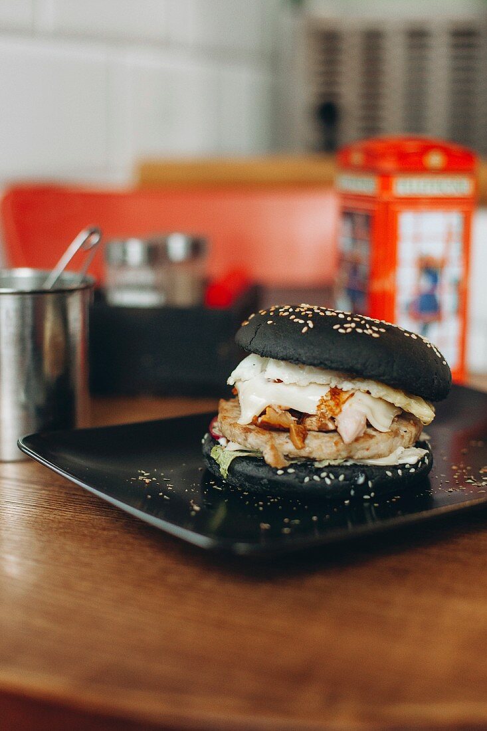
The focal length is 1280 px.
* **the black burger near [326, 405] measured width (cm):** 11.8
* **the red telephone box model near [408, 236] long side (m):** 0.159
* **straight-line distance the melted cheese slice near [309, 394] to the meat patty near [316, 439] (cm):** 3.2
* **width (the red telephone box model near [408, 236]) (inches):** 3.3
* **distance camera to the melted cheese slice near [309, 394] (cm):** 63.4
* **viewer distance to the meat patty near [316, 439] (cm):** 61.1
